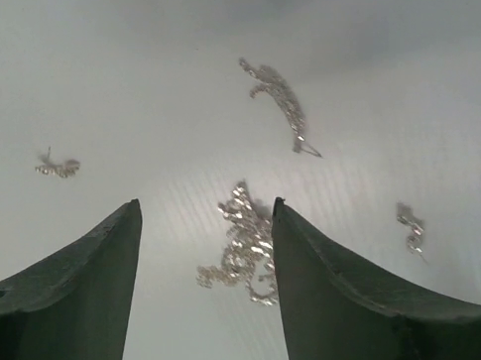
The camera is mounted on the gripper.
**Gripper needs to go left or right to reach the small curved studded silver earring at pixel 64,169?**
Left

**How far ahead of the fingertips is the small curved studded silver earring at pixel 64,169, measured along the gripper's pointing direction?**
Approximately 72 millimetres

